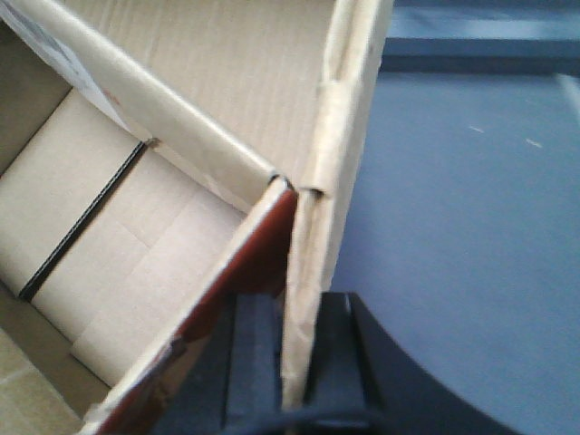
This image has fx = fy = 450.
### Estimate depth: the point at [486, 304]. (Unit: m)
0.545 metres

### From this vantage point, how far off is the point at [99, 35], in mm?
151 millimetres

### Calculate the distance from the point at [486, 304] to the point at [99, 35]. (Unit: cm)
52.7 centimetres

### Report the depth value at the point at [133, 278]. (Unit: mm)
291 millimetres

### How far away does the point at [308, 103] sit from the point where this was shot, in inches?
10.9 inches

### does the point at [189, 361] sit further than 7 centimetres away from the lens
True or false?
True

